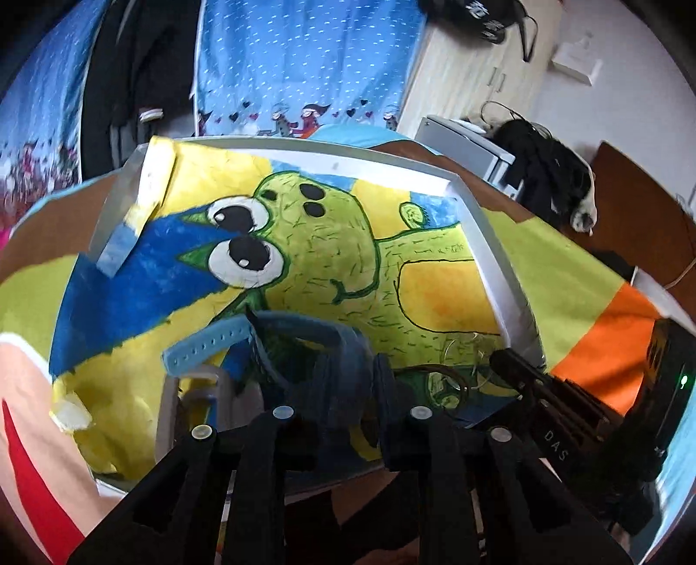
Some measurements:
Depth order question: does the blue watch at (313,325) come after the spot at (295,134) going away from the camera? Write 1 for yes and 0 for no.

0

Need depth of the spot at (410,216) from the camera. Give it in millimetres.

About 263 mm from the camera.

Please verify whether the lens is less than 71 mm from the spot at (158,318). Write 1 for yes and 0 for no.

0

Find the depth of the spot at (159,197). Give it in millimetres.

163 mm.

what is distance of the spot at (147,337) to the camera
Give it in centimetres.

Around 12.8 cm.

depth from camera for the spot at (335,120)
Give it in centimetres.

I'd estimate 66.3 cm.

